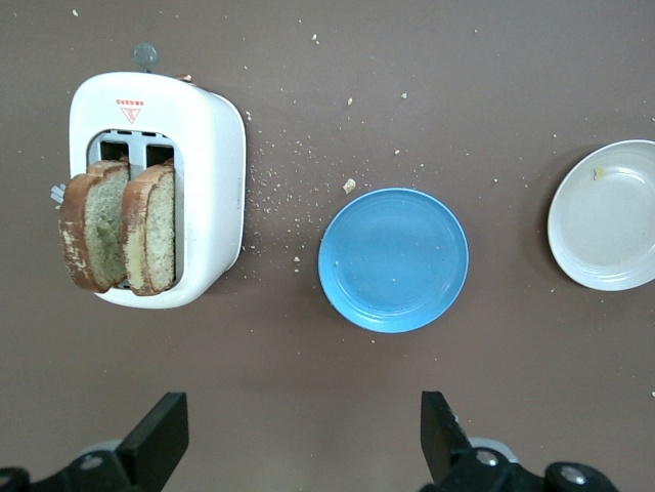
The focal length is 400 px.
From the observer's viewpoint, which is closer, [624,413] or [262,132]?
[262,132]

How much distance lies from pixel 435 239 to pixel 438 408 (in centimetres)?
42.1

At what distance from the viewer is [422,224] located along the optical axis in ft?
1.732

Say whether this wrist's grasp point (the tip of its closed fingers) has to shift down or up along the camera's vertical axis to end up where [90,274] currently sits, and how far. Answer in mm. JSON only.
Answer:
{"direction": "up", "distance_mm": 43}

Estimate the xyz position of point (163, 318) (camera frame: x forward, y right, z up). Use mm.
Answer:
(566, -241, -97)

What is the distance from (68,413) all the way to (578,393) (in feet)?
2.565

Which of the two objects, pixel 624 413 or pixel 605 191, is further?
pixel 624 413

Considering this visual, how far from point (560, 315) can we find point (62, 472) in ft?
2.020

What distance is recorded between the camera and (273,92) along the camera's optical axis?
49.5 cm

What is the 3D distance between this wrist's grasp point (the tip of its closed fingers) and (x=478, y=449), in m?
0.077

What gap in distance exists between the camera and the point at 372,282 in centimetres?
55.0

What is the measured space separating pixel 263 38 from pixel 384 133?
0.188m

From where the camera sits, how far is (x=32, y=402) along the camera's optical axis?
0.598 meters

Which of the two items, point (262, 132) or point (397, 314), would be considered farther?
point (397, 314)

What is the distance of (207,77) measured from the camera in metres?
0.490

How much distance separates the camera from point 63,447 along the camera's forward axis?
2.027 ft

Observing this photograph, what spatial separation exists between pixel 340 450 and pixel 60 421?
435mm

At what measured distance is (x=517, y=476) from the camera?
10.0 cm

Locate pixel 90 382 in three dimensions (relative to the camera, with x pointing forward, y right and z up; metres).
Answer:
(0.591, -0.362, -0.199)

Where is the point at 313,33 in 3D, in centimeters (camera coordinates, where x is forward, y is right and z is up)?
(48.0, -2.1, 26.4)

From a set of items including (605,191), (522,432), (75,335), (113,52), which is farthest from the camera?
(522,432)

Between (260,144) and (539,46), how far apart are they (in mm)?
368

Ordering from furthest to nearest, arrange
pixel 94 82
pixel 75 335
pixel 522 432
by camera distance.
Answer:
pixel 522 432 > pixel 75 335 > pixel 94 82

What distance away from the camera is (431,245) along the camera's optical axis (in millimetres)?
536

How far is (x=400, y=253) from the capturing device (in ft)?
1.772

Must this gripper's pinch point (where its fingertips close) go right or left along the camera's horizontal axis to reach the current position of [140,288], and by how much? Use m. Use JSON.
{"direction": "left", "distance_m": 0.146}

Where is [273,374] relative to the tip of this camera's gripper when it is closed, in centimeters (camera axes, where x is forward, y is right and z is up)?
(42.5, -7.5, -12.2)
